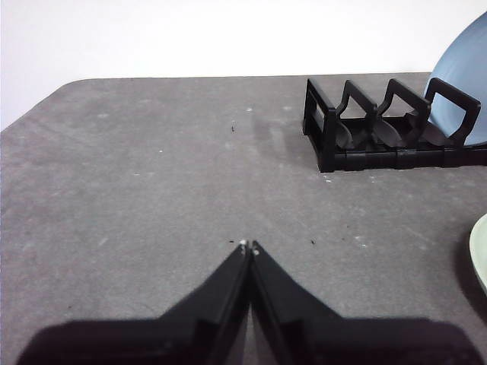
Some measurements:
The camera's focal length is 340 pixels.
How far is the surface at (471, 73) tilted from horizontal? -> 58°
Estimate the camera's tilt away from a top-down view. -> 57°
